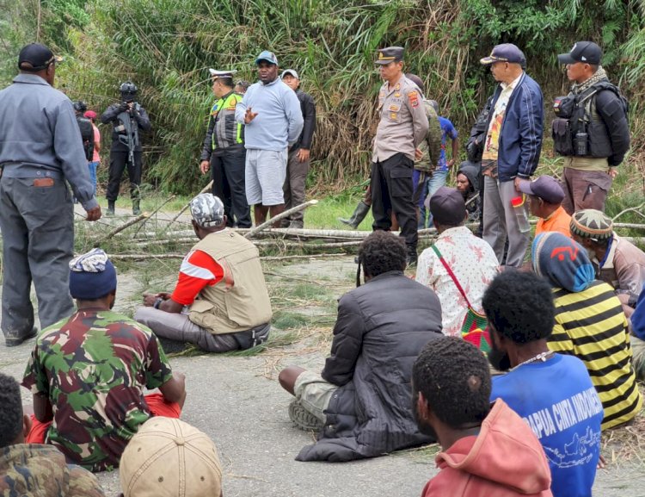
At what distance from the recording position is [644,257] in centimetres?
628

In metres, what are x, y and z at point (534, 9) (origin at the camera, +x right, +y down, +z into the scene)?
(3.44, -3.88, 14.55)

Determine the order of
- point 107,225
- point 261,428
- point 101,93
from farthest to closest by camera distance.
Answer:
point 101,93, point 107,225, point 261,428

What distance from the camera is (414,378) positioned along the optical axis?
2848mm

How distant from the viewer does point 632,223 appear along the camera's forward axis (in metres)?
9.62

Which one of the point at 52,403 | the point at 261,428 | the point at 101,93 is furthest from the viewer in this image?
the point at 101,93

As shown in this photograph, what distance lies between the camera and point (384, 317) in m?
4.62

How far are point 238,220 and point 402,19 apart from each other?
641 centimetres

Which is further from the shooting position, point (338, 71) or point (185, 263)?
point (338, 71)

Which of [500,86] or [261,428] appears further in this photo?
[500,86]

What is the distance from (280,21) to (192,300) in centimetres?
1197

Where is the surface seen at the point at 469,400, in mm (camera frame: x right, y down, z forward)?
(448, 463, 2740)

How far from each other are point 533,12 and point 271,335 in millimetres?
9543

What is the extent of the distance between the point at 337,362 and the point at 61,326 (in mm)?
1444

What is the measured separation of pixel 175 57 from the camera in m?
18.3

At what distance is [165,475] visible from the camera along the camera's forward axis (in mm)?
2746

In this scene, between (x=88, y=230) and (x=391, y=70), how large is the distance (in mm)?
3866

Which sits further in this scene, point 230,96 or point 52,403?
point 230,96

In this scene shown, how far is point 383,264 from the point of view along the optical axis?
480 centimetres

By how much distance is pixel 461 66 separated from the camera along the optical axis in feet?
49.7

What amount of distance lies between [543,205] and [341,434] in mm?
2761

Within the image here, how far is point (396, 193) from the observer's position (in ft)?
29.7

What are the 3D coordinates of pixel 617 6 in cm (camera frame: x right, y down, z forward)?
(466, -381, 1413)
